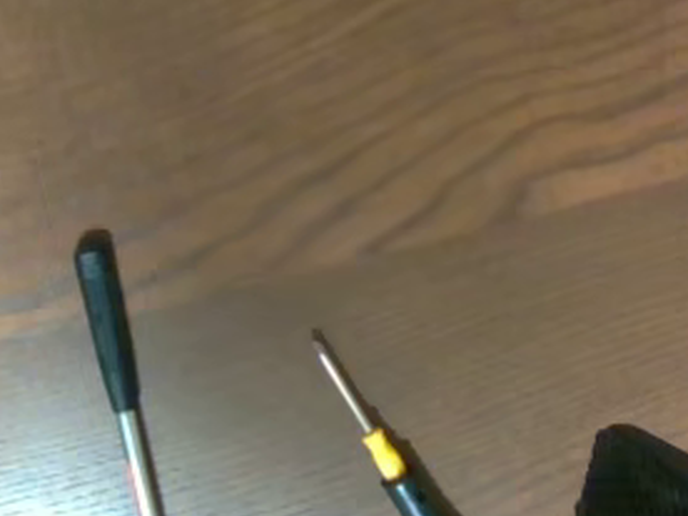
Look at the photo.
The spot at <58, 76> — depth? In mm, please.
about 373 mm
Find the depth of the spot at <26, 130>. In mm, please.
about 372 mm
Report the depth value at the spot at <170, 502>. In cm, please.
about 40.1 cm
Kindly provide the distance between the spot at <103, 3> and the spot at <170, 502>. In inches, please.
about 9.8 in
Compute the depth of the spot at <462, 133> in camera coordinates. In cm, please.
about 41.1 cm
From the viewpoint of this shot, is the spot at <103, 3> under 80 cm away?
yes
